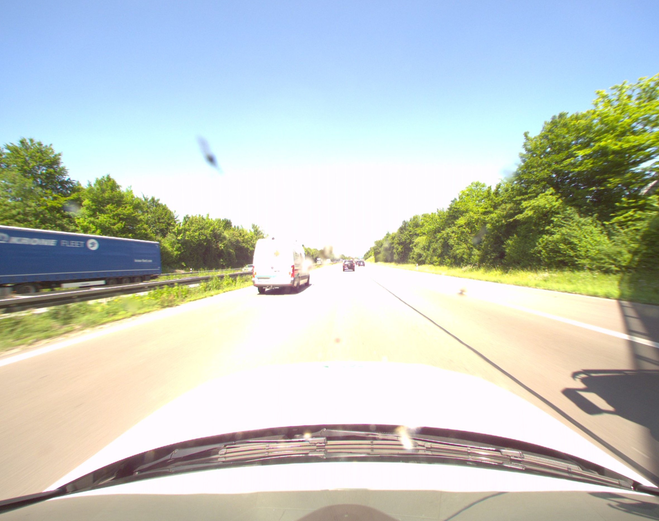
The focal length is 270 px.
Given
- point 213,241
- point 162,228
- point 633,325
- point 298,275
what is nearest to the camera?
point 633,325

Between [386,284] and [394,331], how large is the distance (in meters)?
11.4

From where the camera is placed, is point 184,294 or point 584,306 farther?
point 184,294

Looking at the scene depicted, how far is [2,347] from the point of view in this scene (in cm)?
525

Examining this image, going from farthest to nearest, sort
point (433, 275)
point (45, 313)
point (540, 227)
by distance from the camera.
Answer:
point (433, 275)
point (540, 227)
point (45, 313)

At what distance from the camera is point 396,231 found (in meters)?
77.9

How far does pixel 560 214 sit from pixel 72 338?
77.2 ft

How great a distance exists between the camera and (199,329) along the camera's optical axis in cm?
633

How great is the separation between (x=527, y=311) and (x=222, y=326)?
8372mm

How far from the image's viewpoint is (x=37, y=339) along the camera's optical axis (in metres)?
5.69

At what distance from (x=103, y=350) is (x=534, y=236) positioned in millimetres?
23510

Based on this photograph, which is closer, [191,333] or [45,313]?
[191,333]

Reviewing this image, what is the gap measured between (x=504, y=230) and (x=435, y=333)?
23952 mm

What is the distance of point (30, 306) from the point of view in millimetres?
6662

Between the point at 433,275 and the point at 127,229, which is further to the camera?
the point at 127,229

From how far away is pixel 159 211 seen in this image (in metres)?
51.9

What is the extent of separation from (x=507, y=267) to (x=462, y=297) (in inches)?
598

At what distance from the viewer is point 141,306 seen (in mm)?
9169

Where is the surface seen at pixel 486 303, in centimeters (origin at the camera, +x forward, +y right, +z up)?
(903, 534, -144)

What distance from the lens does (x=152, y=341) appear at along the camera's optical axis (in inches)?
211

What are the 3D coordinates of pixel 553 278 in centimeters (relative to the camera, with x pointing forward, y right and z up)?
(1623, 1384, -111)

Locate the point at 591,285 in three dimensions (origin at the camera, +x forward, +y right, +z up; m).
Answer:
(12.14, 12.21, -1.13)

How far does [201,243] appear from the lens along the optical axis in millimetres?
53747
